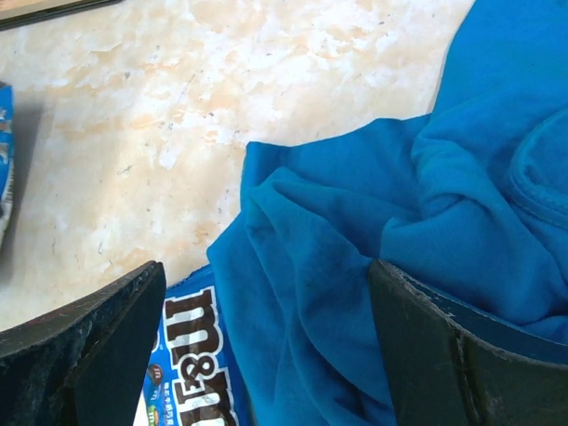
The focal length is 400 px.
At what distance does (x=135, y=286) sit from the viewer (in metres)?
0.115

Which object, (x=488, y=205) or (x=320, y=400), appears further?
(x=320, y=400)

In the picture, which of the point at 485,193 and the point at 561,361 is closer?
the point at 561,361

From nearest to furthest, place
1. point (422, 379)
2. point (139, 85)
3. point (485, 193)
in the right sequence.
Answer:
point (422, 379)
point (485, 193)
point (139, 85)

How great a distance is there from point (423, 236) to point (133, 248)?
0.171 metres

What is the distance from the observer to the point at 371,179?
0.198m

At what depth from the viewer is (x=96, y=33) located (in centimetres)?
29.2

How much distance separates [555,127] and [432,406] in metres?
0.111

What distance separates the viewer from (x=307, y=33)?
23.7 cm

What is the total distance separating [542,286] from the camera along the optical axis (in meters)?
0.136

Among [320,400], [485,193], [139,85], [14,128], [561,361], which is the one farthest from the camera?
[14,128]

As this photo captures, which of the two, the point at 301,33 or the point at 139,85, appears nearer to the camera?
the point at 301,33

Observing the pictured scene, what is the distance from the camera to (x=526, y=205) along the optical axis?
0.465 ft

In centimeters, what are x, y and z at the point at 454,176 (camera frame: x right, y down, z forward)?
(6.0, -1.3, 14.2)

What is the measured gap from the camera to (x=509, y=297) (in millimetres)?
137

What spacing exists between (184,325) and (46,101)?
209mm

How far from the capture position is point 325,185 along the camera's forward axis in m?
0.205

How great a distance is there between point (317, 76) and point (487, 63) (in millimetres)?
88

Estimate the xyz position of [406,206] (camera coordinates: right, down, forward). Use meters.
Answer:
(0.056, -0.003, 0.186)

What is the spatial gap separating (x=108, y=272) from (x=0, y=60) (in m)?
0.215

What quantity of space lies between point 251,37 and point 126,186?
4.79 inches

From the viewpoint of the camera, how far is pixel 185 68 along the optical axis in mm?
259

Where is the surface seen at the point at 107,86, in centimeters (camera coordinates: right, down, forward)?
(-12.3, -8.8, 27.7)
